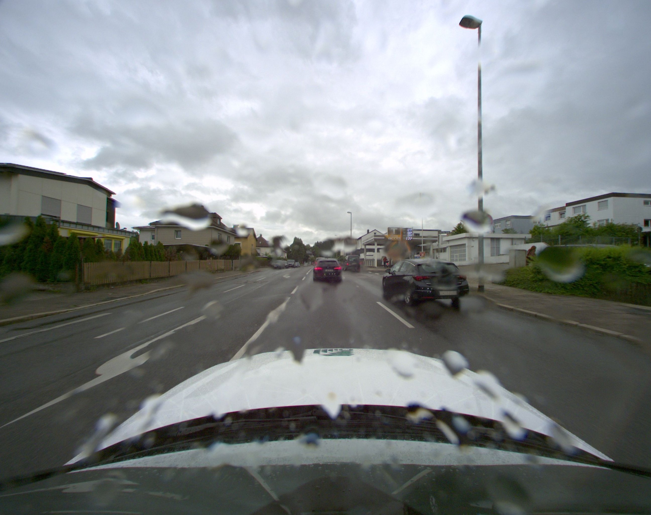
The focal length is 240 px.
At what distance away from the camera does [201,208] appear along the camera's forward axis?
4164 cm

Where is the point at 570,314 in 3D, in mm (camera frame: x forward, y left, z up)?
(5629, -5562, -1343)

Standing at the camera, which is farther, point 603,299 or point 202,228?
point 202,228

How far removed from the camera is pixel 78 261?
429 inches

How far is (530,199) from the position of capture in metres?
8.36

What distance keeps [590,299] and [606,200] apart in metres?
43.6

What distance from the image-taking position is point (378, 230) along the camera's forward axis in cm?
7916

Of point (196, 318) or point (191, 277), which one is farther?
point (191, 277)

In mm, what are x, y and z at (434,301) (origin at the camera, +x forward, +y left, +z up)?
(6626, -2839, -1226)

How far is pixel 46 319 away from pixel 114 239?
58.8ft

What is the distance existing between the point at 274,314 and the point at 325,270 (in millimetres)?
7985

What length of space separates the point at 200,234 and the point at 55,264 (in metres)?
26.2

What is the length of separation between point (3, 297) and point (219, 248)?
70.4 feet

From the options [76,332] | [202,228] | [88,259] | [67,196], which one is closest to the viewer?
[76,332]

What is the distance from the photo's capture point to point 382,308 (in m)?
7.16

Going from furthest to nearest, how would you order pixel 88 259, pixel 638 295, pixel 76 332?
pixel 88 259 → pixel 638 295 → pixel 76 332

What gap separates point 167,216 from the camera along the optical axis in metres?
36.3

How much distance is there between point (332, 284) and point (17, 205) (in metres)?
21.1

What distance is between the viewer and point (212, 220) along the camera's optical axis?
3972 cm

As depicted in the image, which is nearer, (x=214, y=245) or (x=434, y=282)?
(x=434, y=282)

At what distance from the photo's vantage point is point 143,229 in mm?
39318

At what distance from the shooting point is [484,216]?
9.06 meters

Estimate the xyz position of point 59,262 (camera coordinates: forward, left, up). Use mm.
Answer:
(10672, 11870, -258)
